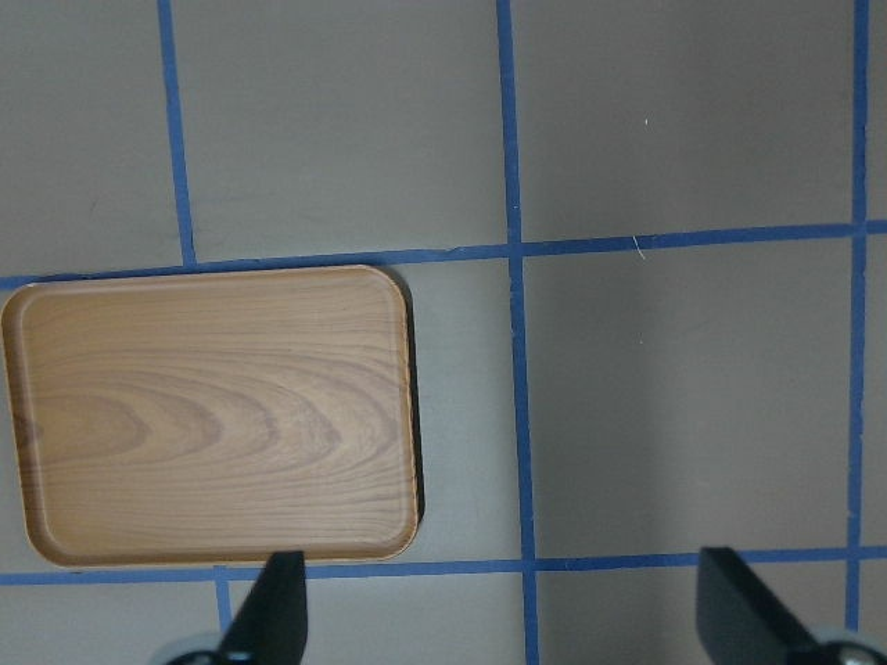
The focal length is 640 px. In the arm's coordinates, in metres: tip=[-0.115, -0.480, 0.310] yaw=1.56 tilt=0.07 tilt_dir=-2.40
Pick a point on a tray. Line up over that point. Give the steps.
Tray: at (204, 416)
Where the gripper would land: (488, 384)
Offset right in the picture: about -0.219 m
Offset up in the picture: about -0.021 m
Picture right, in the arm's axes = (cos(yaw), sin(yaw)) = (cos(1.56), sin(1.56)) = (0.011, 1.000)
Picture up, in the arm's axes = (-sin(yaw), cos(yaw)) = (-1.000, 0.011)
Move = offset right * picture right + offset up * picture up = -0.219 * (0.011, 1.000) + (-0.021) * (-1.000, 0.011) = (0.019, -0.219) m
Goal = tip + move = (-0.115, -0.480) + (0.019, -0.219) = (-0.096, -0.699) m
Length of the move = sqrt(0.019^2 + (-0.219)^2) = 0.220 m
Lined up already (within 0.02 m)? 0.220 >= 0.02, so no
